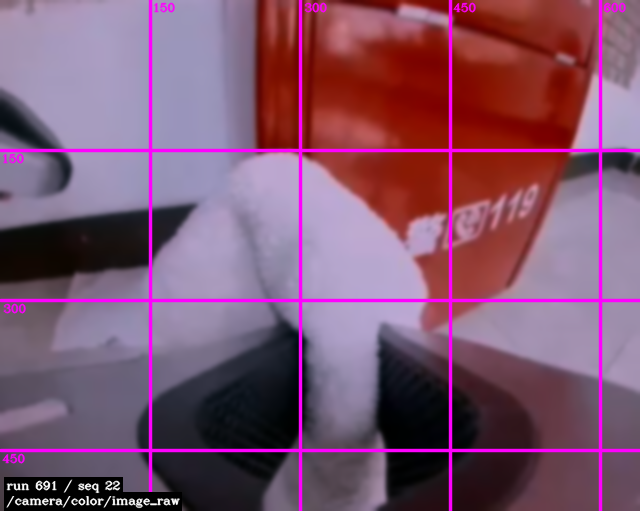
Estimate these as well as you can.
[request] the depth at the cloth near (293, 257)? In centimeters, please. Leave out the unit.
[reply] 10.0
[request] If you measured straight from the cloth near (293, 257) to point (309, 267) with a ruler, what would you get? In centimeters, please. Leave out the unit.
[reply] 0.6
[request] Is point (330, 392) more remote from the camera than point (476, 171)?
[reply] No.
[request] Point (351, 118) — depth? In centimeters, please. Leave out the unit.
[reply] 13.4
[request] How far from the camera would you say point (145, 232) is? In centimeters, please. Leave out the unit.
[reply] 37.3
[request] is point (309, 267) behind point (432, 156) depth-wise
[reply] No.
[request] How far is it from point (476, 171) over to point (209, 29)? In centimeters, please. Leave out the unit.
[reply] 33.2
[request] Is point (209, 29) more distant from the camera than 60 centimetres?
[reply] No.
